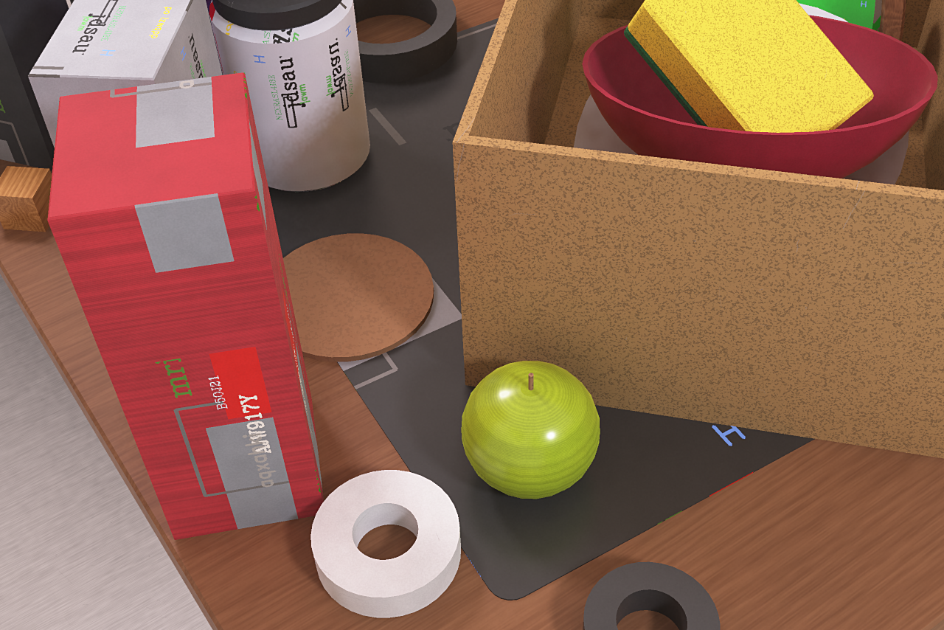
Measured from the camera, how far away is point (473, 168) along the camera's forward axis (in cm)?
52.9

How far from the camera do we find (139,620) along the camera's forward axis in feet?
4.771

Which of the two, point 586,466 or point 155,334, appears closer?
point 155,334

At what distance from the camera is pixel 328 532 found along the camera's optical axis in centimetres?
55.9

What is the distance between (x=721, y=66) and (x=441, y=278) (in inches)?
8.17

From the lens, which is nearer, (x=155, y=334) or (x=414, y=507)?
(x=155, y=334)

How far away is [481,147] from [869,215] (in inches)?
6.74

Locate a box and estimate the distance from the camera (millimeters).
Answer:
[189, 297], 465 millimeters

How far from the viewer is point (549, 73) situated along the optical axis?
29.97 inches

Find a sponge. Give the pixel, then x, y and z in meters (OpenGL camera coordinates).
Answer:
(748, 64), at (0.145, 0.131, -0.609)

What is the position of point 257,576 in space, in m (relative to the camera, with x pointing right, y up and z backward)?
(-0.105, -0.128, -0.566)

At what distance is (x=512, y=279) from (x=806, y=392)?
0.526 feet

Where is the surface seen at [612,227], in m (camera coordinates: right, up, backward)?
(0.065, 0.040, -0.536)

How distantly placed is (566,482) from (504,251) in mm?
116

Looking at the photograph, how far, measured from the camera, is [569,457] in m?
0.554

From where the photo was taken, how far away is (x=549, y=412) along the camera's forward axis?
0.551 metres

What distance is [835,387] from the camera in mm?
581

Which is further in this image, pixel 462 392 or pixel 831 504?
pixel 462 392

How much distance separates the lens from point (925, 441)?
59.5cm
